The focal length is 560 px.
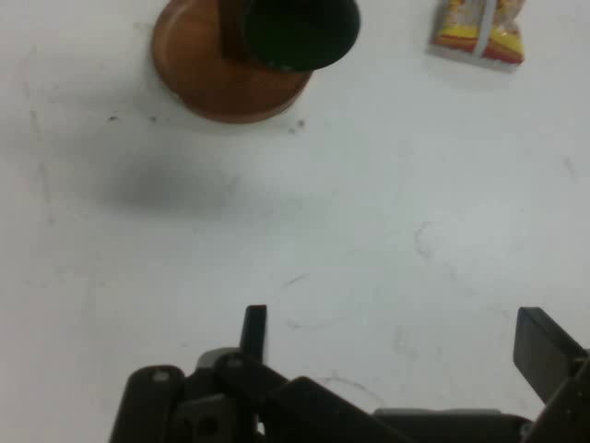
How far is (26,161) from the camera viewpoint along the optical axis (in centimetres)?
47.6

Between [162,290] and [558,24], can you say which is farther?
[558,24]

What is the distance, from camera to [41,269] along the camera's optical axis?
1.473 ft

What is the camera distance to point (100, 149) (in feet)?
1.586

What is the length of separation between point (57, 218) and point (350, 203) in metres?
0.244

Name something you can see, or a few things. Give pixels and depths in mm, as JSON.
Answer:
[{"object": "green mug", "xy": [296, 31], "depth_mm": 422}]

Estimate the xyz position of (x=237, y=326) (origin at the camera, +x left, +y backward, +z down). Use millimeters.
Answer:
(46, -444, 84)

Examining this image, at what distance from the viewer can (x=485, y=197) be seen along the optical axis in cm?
49.0

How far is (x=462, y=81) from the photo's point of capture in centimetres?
52.6

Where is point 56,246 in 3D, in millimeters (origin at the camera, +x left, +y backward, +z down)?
(193, -455, 21)

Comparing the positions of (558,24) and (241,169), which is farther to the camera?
(558,24)

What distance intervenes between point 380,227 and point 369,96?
0.417ft

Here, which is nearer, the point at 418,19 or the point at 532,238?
the point at 532,238

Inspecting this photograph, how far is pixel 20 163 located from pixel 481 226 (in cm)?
39.5

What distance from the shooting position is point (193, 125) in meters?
0.496

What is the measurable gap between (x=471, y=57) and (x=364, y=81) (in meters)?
0.105

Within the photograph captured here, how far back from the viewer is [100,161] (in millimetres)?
480

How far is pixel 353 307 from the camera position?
0.453m
